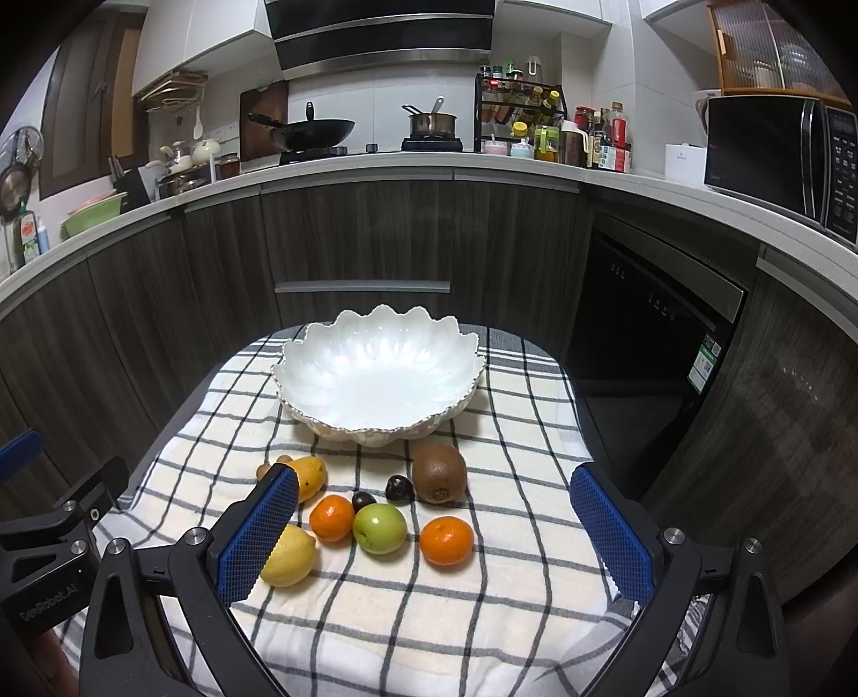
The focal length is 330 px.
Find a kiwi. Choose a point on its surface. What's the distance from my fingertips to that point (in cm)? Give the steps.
Where the fingertips would meet: pixel (436, 460), depth ≈ 12.9 cm
Kiwi: pixel (439, 475), depth ≈ 30.3 cm
Ahead = object depth − fingertip depth = 30.3 − 12.9 = 17.4 cm
Right of the fingertips ≈ 0.4 cm
Down from the fingertips ≈ 6.4 cm
Straight-line distance = √(ahead² + right² + down²) = √(17.4² + 0.4² + 6.4²) = 18.5 cm
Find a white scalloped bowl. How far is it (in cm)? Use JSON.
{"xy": [385, 376], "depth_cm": 49.4}
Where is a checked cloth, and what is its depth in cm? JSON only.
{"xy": [534, 613], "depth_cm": 21.8}
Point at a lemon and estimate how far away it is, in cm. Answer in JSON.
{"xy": [290, 560], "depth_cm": 21.8}
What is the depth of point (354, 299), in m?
1.015
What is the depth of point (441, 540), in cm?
25.2
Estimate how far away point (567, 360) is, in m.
1.045
